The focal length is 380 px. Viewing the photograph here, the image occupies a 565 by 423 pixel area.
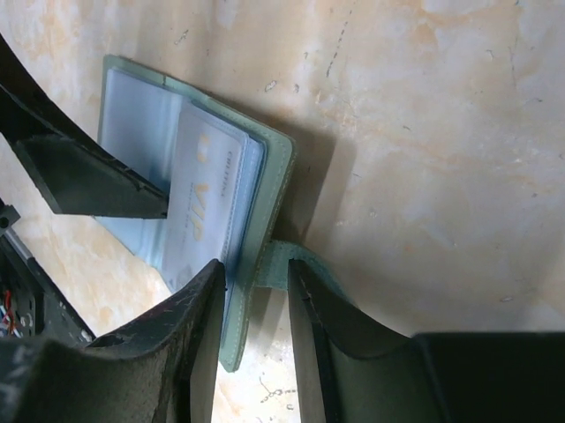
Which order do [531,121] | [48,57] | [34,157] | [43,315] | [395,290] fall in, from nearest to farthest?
1. [531,121]
2. [395,290]
3. [34,157]
4. [48,57]
5. [43,315]

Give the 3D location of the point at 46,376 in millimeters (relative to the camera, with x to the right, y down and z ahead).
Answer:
(-20, 14, 32)

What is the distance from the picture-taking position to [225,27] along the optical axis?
0.528 feet

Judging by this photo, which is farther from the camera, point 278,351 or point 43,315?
point 43,315

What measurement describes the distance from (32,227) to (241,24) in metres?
0.31

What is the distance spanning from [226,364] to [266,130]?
104mm

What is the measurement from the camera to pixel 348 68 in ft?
0.42

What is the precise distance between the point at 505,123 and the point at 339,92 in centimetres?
5.2

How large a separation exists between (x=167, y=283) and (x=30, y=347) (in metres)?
0.17

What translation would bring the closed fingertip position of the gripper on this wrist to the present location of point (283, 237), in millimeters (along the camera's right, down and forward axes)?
(10, -11, 7)

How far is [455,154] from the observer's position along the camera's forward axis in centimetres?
11.1

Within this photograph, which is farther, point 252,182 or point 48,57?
point 48,57

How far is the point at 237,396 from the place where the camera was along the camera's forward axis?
189 millimetres

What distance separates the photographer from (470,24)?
0.10 m

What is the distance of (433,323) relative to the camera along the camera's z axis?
0.399ft

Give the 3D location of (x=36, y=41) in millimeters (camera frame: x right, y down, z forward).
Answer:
(-191, -132, 287)

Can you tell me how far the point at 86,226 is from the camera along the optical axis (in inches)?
10.84

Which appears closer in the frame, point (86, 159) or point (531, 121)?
point (531, 121)

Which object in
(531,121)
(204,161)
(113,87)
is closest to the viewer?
(531,121)

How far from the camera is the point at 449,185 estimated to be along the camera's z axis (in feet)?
0.37

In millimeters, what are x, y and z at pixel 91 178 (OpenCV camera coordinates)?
(-94, -16, 183)

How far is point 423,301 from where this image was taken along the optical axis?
123 mm

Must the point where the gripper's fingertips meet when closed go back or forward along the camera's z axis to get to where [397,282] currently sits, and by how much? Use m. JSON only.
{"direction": "back", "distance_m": 0.021}

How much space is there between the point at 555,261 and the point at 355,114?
0.233ft

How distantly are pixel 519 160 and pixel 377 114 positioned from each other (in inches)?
1.69

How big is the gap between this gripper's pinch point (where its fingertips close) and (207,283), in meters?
0.04

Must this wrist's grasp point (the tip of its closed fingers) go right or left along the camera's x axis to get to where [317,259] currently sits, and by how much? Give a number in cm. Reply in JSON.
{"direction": "right", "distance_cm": 2.2}
